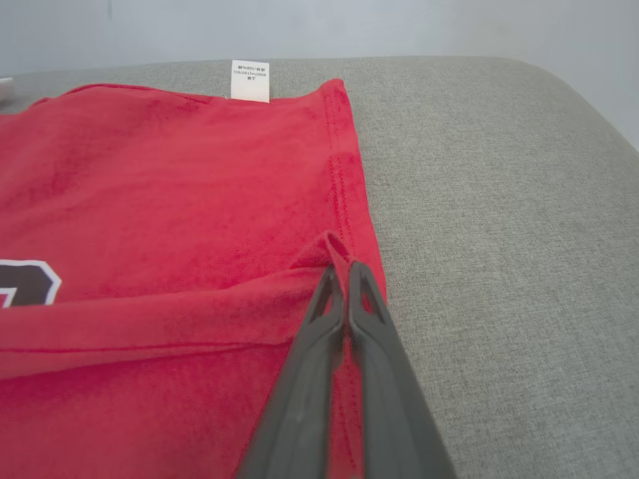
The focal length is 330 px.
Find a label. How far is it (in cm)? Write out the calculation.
Location: (251, 82)
Edges: (231, 79), (269, 82)
Apparent size = √((269 − 231)² + (82 − 79)²) = 38 px
Real size ≈ 2.6 cm
Distance = focal length × real size / apparent size = 330 × 2.6 / 38 = 22.6 cm
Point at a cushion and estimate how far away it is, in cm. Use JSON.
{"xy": [530, 233], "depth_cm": 18.5}
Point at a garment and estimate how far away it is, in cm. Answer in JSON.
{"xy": [132, 185], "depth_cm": 17.5}
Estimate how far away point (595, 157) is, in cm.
24.2
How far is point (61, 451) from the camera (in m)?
0.108
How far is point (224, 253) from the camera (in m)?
0.159
